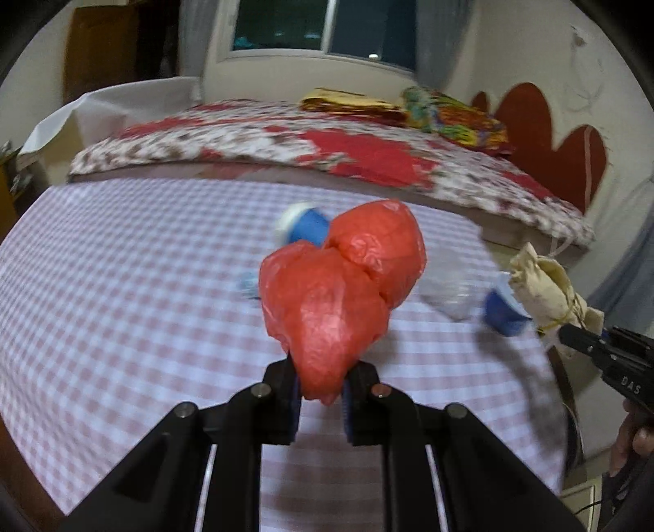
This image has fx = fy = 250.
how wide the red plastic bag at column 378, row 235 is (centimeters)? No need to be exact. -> 5 centimeters
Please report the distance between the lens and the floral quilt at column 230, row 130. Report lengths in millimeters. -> 510 millimeters
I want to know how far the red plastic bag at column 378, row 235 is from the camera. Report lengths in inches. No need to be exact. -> 4 inches
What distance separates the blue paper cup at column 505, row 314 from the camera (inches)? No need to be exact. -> 10 inches
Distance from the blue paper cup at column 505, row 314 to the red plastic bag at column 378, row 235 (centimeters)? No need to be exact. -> 26 centimeters
